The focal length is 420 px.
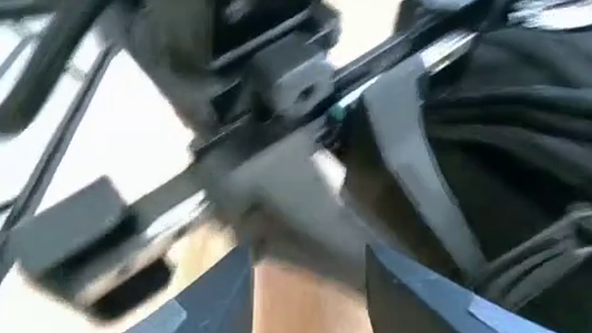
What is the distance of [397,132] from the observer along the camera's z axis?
12.8cm

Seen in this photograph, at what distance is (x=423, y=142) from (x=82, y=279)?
10.9 cm

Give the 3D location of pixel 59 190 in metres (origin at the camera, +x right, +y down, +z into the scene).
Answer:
(-0.154, 0.015, 0.262)

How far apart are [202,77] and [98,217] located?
51 millimetres

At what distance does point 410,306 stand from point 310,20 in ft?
0.312

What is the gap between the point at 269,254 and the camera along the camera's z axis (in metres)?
0.147

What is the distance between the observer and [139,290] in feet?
0.464

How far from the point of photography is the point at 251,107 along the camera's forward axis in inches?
5.21

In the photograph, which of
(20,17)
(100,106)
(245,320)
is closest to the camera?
(245,320)

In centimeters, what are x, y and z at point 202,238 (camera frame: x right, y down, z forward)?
(-5.1, 3.9, 22.4)

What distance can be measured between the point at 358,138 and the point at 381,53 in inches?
1.36

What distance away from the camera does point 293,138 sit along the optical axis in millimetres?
119

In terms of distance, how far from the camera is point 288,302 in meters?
0.191

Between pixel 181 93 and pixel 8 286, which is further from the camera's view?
pixel 8 286

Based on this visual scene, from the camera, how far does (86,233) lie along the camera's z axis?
0.348ft

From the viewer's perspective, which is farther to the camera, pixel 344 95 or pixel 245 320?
pixel 344 95

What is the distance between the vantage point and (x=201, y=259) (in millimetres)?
214

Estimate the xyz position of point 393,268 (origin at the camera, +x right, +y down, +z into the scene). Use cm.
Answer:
(2.0, 2.1, 8.8)

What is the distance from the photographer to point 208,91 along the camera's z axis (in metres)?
0.126

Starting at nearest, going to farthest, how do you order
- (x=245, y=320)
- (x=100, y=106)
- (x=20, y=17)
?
(x=245, y=320)
(x=100, y=106)
(x=20, y=17)

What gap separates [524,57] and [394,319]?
149 mm

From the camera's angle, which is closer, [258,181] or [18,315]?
[258,181]

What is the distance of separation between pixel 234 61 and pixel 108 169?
184mm
